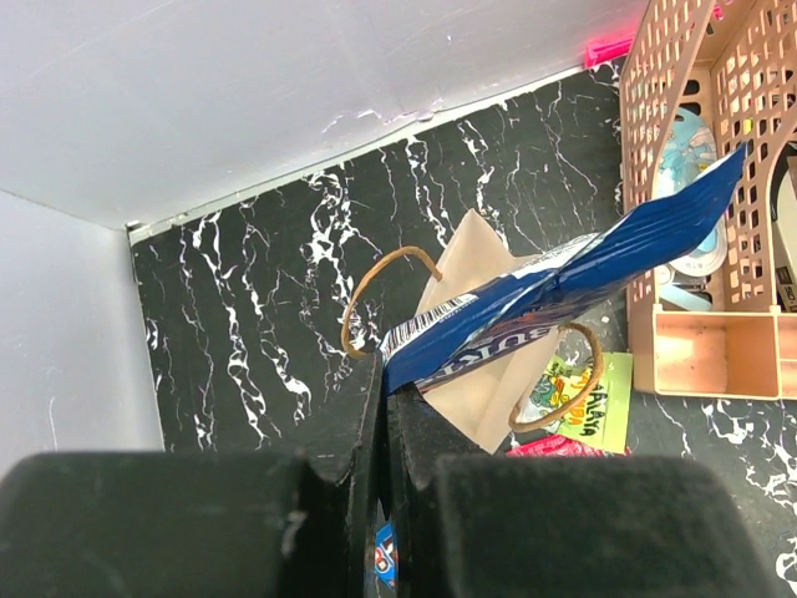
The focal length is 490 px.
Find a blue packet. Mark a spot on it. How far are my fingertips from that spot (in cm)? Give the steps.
Where the fingertips would meet: pixel (383, 364), depth ~ 14.9 cm
Blue packet: pixel (513, 310), depth ~ 11.8 cm
Ahead = object depth - fingertip depth = 11.8 - 14.9 = -3.1 cm
Right of the fingertips ~ 3.2 cm
Down from the fingertips ~ -1.7 cm
Total distance = sqrt(ahead**2 + right**2 + down**2) = sqrt((-3.1)**2 + 3.2**2 + (-1.7)**2) = 4.8 cm
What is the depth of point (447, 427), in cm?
8.8
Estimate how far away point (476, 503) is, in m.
0.031
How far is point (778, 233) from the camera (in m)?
0.406
